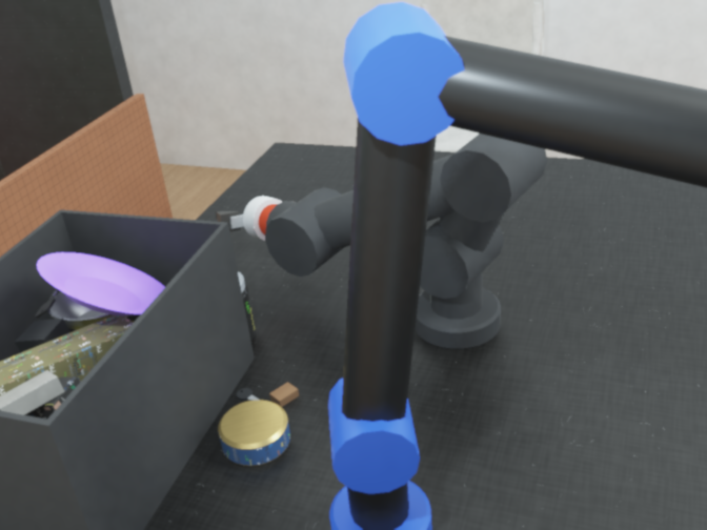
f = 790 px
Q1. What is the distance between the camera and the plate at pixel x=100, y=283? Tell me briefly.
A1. The camera is 97.6 cm from the plate at pixel x=100, y=283.

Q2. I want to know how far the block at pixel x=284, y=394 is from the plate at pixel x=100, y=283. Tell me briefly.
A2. Roughly 27.5 cm.

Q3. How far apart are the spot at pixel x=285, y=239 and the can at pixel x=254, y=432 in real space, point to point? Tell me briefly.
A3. Roughly 28.8 cm in a straight line.

